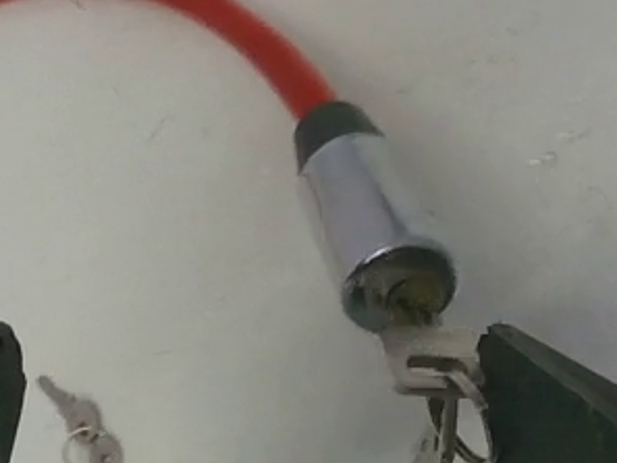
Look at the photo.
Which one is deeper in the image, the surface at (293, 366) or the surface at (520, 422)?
the surface at (293, 366)

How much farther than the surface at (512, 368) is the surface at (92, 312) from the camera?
15.4 cm

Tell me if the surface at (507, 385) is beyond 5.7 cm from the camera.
yes

